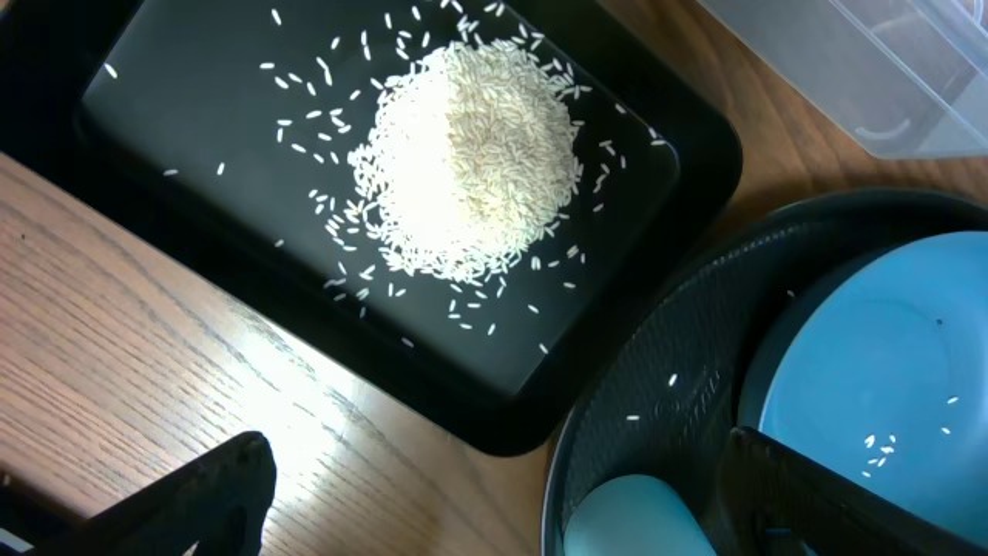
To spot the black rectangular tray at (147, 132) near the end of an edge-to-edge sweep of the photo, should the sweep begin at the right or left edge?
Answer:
right
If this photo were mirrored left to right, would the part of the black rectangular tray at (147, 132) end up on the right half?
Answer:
yes
